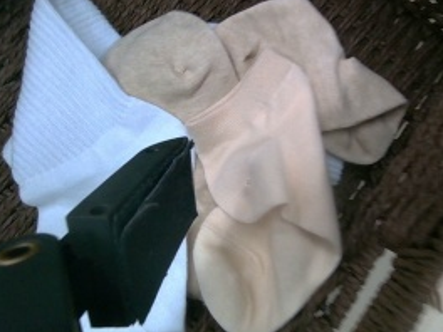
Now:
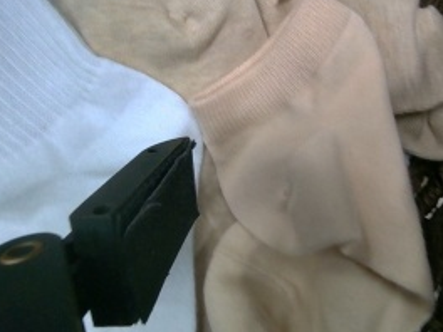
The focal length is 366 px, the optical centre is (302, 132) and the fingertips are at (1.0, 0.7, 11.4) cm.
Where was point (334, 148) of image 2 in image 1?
[278, 150]
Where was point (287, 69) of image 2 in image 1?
[249, 101]
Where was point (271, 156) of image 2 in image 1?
[238, 158]
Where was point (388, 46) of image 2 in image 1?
[319, 84]
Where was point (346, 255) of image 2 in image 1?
[286, 220]
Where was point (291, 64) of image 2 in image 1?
[251, 98]
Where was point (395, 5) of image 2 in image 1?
[322, 58]
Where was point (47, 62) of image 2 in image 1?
[97, 100]
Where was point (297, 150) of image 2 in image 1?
[255, 152]
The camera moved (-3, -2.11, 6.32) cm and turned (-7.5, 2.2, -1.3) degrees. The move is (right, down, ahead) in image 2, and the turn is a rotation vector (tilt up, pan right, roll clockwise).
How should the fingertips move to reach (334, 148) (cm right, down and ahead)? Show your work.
In image 1: (278, 150)
Lens distortion: small
With the camera's turn undone = (278, 150) rotated by (7.5, -2.2, 1.3) degrees = (264, 101)
Disparity in x = 264 - 334 = -70 px
Pixels from centre = 264 - 302 = -38 px
Depth = (focal length * move right - pixels from centre * move ahead) / disparity = (366 * (-3) - (-38) * 6.32) / (-70) = (-1098 - (-240.16)) / (-70) = -857.84 / (-70) = 12.3 cm
Right of the camera = (x - centre x) * depth / focal length = (334 - 302) * 12.3 / 366 = 1.1 cm
Down from the camera = (y - centre y) * depth / focal length = (148 - 132) * 12.3 / 366 = 0.5 cm
Offset = (right, down, depth) - fingertips = (1.1, 0.5, 12.3) - (1.0, 0.7, 11.4) = (0.1, -0.2, 0.9) cm
Would closing now pinch that exact spot? maybe
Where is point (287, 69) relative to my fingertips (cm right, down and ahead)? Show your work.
In image 1: (249, 101)
Lens distortion: small
With the camera's turn undone = (249, 101) rotated by (7.5, -2.2, 1.3) degrees = (235, 50)
Disparity in x = 235 - 287 = -52 px
Pixels from centre = 235 - 302 = -67 px
Depth = (focal length * move right - pixels from centre * move ahead) / disparity = (366 * (-3) - (-67) * 6.32) / (-52) = (-1098 - (-423.44)) / (-52) = -674.56 / (-52) = 13.0 cm
Right of the camera = (x - centre x) * depth / focal length = (287 - 302) * 13.0 / 366 = -0.5 cm
Down from the camera = (y - centre y) * depth / focal length = (69 - 132) * 13.0 / 366 = -2.2 cm
Offset = (right, down, depth) - fingertips = (-0.5, -2.2, 13.0) - (1.0, 0.7, 11.4) = (-1.5, -2.9, 1.6) cm
Would closing now pinch that exact spot? no
